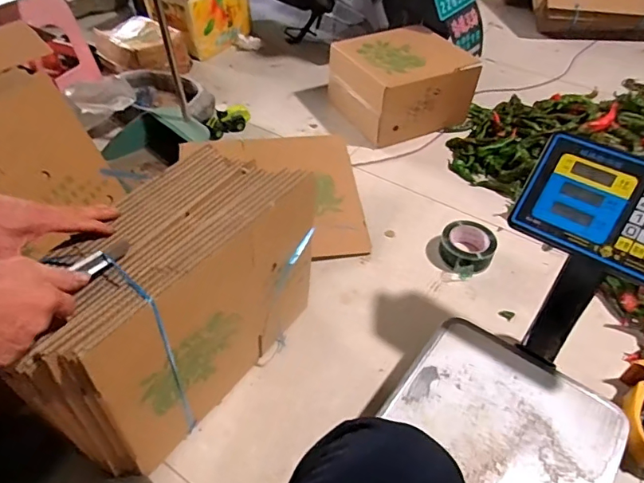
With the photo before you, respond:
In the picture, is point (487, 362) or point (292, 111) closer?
point (487, 362)

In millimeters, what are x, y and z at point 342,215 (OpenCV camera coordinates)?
(46, -58, 1065)

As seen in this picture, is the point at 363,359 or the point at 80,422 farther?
the point at 363,359

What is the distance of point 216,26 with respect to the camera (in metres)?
1.634

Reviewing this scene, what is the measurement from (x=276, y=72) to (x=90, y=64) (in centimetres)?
58.4

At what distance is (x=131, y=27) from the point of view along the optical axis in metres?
1.587

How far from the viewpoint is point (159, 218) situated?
0.628 meters

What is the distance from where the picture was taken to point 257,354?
2.798 feet

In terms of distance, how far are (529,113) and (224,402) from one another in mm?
1028

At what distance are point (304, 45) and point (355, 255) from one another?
101.7 cm

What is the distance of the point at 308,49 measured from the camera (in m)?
1.716

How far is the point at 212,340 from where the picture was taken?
26.17 inches

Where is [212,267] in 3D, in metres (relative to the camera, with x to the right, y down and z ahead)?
(-0.137, 0.032, 0.594)

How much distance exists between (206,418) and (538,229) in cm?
59.8

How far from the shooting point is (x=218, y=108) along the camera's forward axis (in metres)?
1.406

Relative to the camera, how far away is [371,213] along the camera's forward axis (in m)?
1.108

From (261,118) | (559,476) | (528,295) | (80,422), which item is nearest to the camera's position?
(80,422)

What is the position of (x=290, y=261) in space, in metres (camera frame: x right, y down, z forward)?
(-0.050, 0.031, 0.761)

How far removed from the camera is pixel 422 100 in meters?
1.222

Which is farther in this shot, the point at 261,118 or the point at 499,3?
the point at 499,3

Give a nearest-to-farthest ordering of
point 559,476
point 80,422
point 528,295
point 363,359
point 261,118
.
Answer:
point 80,422, point 559,476, point 363,359, point 528,295, point 261,118

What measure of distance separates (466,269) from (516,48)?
109.3 centimetres

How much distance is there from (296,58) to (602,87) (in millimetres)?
1000
